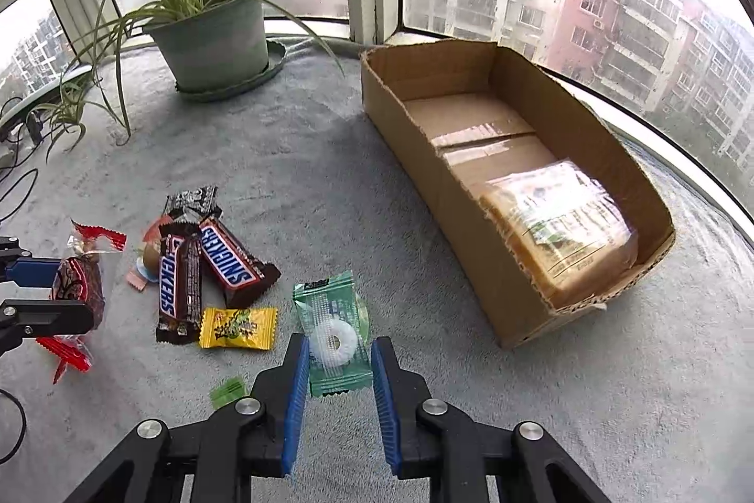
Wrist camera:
What width must the gripper clear to close on the yellow candy (mm)? Roughly is fine. Leave out the unit.
=> 24
How far is the cardboard box from where the picture was taken (mm)? Roughly is fine. Leave out the unit.
=> 188
how far is the green mint packet located at x=334, y=338 from the cardboard box located at x=445, y=205 in real life
Measure in mm. Roughly is fine. Leave out the unit.
=> 114
How far is the green mint packet from where the picture was taken (mm)? Roughly is fine. Leave out the unit.
=> 122
